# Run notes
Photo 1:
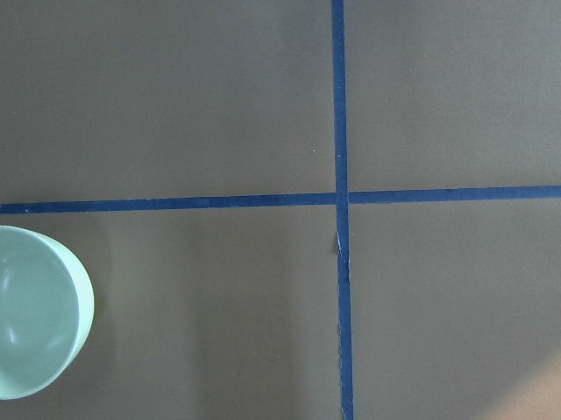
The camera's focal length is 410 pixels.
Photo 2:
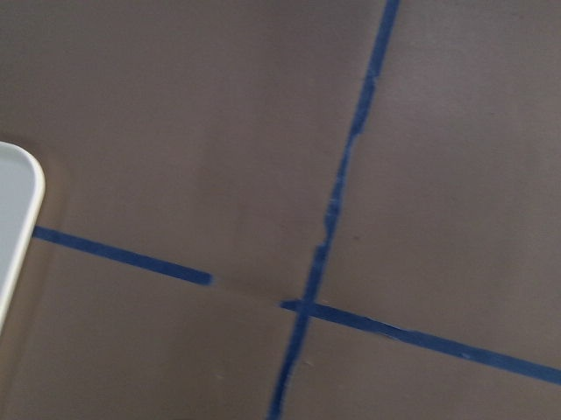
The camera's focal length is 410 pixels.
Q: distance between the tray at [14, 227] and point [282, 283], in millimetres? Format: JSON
{"value_mm": 215}
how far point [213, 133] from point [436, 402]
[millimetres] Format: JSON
{"value_mm": 250}
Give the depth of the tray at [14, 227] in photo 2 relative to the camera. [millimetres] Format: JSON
{"value_mm": 317}
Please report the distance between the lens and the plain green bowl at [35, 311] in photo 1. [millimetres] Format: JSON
{"value_mm": 363}
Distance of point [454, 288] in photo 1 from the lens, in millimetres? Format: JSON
{"value_mm": 335}
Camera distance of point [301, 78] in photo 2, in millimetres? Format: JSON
{"value_mm": 308}
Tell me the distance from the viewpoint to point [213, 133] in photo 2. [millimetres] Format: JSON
{"value_mm": 312}
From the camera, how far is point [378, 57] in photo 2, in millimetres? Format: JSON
{"value_mm": 304}
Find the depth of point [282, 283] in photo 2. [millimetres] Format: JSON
{"value_mm": 295}
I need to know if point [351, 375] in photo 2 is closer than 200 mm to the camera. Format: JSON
{"value": false}
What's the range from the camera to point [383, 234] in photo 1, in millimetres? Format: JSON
{"value_mm": 341}
